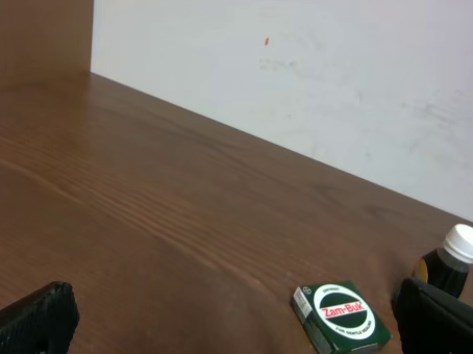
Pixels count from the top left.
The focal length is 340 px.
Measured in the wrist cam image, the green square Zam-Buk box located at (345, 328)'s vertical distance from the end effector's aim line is 16.3 centimetres down.
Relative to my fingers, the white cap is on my right.
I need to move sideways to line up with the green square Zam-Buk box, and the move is 9.7 centimetres to the right.
